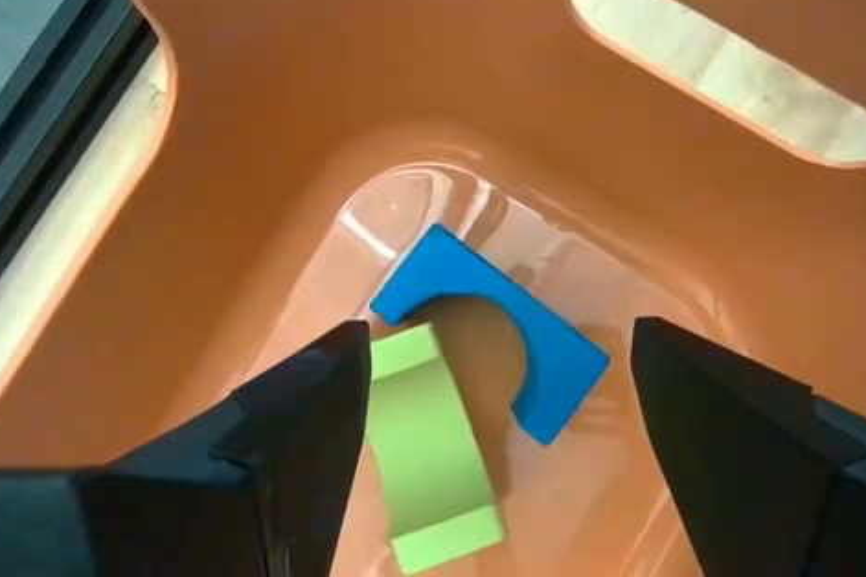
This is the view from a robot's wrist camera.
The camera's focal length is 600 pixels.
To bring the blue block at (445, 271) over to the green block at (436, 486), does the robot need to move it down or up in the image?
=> down
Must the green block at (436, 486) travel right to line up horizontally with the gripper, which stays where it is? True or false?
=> true
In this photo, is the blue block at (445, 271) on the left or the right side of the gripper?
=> left
